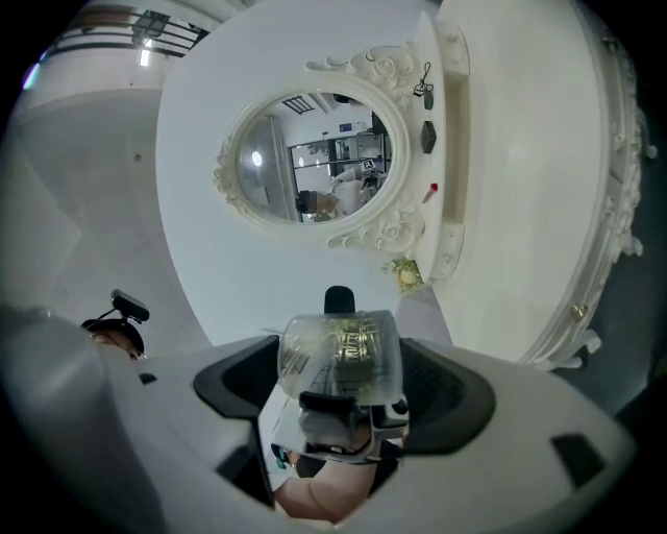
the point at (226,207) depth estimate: 23.3 inches
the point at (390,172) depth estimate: 15.9 inches
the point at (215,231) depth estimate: 27.1 inches
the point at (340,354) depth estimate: 2.8 inches
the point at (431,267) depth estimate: 15.4 inches
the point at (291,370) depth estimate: 2.8 inches
